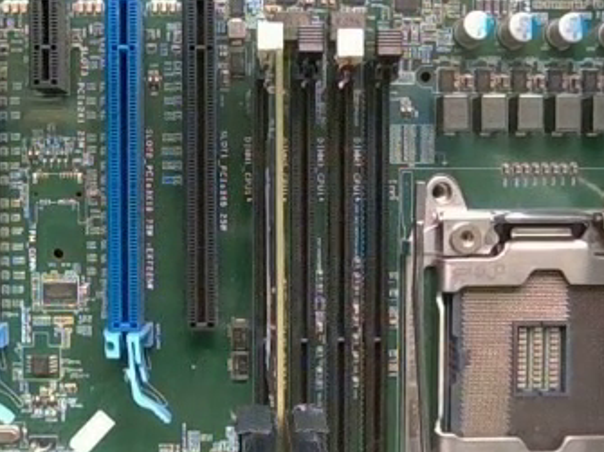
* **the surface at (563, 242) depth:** 21 centimetres.
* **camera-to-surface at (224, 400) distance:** 20 centimetres.
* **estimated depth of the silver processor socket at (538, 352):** 21 centimetres.
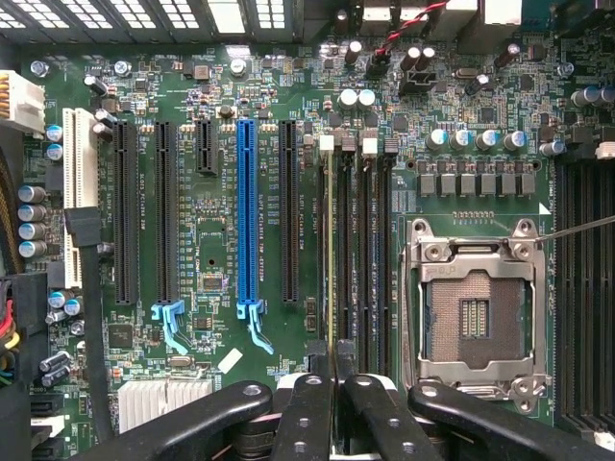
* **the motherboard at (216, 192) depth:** 20 centimetres.
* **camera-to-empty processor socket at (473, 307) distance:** 20 centimetres.
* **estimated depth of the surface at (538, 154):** 20 centimetres.
